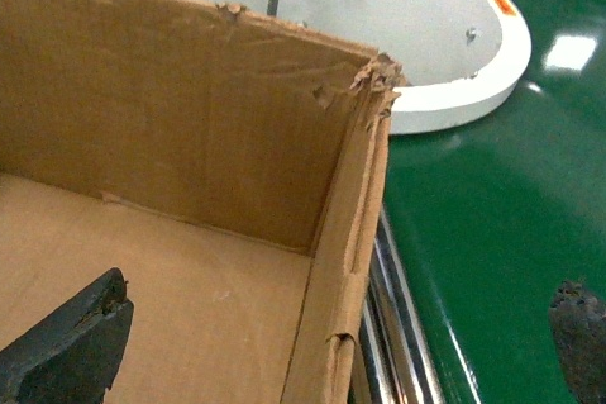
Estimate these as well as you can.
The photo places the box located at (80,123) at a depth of 363 mm.
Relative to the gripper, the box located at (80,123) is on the left.
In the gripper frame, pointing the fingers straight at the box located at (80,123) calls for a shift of 166 mm left and 82 mm down.
